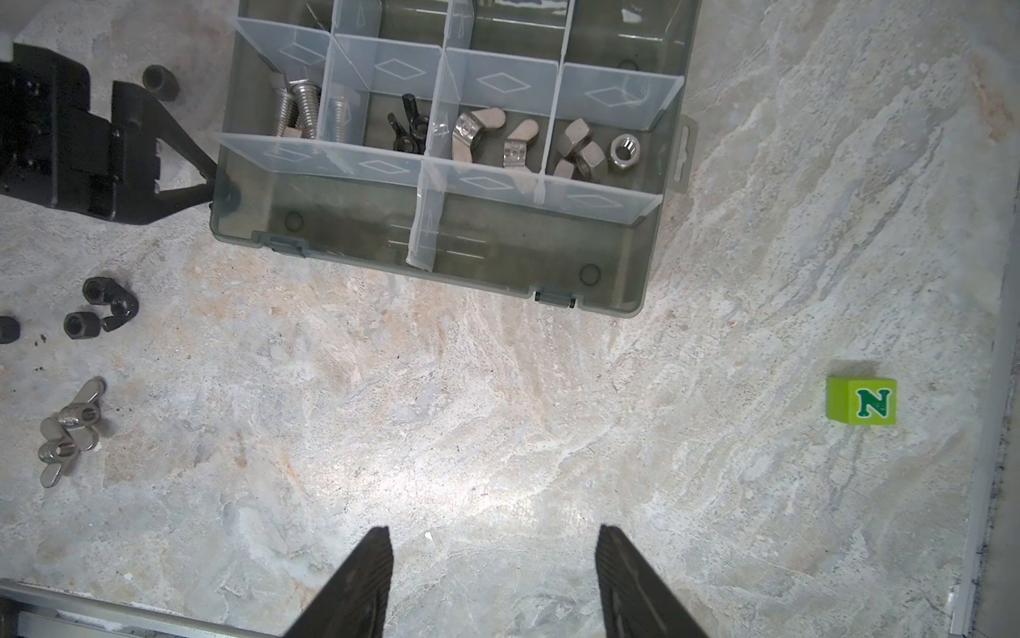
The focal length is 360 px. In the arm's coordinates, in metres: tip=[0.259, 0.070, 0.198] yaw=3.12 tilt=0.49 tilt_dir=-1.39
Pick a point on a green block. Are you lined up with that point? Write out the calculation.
Green block: at (858, 400)
Going straight down, the gripper lands at: (514, 416)
Offset right in the picture ≈ 0.232 m
Offset up in the picture ≈ 0.018 m
Picture right, in the arm's axes = (cos(yaw), sin(yaw)) = (cos(3.12), sin(3.12)) = (-1.000, 0.022)
Picture up, in the arm's axes = (-sin(yaw), cos(yaw)) = (-0.022, -1.000)
Move = offset right × picture right + offset up × picture up = 0.232 × (-1.000, 0.022) + 0.018 × (-0.022, -1.000) = (-0.232, -0.013) m
Target = tip + move = (0.259, 0.070) + (-0.232, -0.013) = (0.027, 0.057) m
Length of the move = √((-0.232)² + (-0.013)²) = 0.232 m
Lined up (within 0.02 m)? 0.232 ≥ 0.02, so no
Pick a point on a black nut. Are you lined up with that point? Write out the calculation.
Black nut: at (83, 324)
Going straight down, the gripper lands at: (514, 416)
Offset right in the picture ≈ -0.364 m
Offset up in the picture ≈ 0.070 m
Picture right, in the arm's axes = (cos(yaw), sin(yaw)) = (cos(3.12), sin(3.12)) = (-1.000, 0.022)
Picture up, in the arm's axes = (-sin(yaw), cos(yaw)) = (-0.022, -1.000)
Move = offset right × picture right + offset up × picture up = -0.364 × (-1.000, 0.022) + 0.070 × (-0.022, -1.000) = (0.362, -0.078) m
Target = tip + move = (0.259, 0.070) + (0.362, -0.078) = (0.621, -0.008) m
Length of the move = √(0.362² + (-0.078)²) = 0.370 m
Lined up (within 0.02 m)? 0.370 ≥ 0.02, so no
